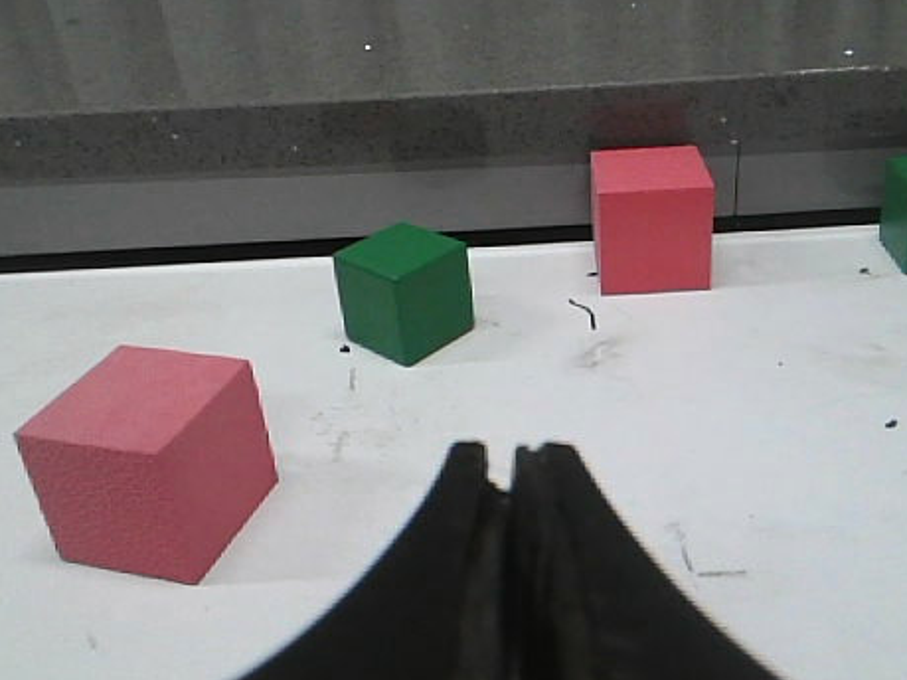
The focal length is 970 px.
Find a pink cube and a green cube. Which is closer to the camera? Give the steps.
Pink cube: at (151, 463), depth ≈ 32.3 cm
Green cube: at (406, 291), depth ≈ 45.0 cm
Compare the depths: 32.3 < 45.0
Closer to the camera: pink cube
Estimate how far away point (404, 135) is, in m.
0.550
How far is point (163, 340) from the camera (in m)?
0.504
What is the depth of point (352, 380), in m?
0.460
